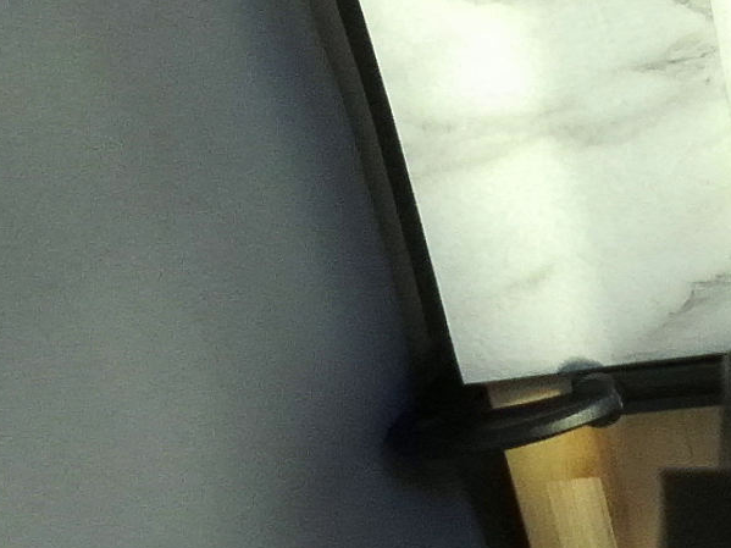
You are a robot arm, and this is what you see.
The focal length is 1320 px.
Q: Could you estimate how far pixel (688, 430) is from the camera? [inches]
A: 24.8 inches
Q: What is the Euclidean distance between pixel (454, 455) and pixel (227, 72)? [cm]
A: 20.6 centimetres
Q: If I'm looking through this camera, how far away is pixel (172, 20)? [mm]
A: 544 millimetres
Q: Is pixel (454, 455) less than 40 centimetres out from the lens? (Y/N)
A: N
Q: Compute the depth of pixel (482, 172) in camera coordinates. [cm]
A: 62.5 centimetres
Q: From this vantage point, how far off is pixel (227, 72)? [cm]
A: 57.3 centimetres
